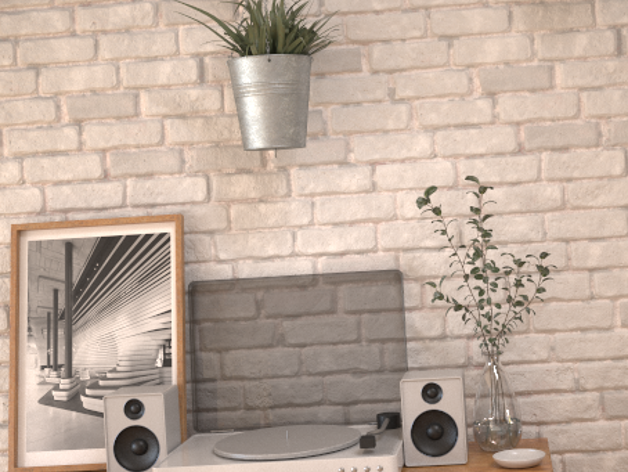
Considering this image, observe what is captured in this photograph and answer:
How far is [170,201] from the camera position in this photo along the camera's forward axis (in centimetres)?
300

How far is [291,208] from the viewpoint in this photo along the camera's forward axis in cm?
296

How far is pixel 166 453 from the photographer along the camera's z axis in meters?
2.74

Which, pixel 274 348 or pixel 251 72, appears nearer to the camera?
pixel 251 72

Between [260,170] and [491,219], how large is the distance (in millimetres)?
566

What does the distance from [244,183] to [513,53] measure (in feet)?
2.35

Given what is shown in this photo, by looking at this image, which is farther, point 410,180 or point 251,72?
point 410,180

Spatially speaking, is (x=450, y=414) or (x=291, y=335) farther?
(x=291, y=335)

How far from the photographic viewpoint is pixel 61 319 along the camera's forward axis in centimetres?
297

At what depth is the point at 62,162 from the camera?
9.97 feet

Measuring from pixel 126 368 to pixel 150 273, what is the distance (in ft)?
0.75

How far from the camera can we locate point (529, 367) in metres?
2.88

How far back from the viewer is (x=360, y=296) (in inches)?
115

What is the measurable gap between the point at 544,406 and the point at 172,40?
1247 millimetres

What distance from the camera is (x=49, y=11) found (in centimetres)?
303

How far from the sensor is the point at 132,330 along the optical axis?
2.94 m

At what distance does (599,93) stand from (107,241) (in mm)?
1220

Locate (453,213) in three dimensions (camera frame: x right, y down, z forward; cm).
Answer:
(33, -5, 289)

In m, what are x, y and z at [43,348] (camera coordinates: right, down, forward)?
(-0.63, 0.26, 2.97)

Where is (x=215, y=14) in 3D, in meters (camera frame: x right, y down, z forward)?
(-0.24, -0.53, 2.97)

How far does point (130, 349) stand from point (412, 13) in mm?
1032
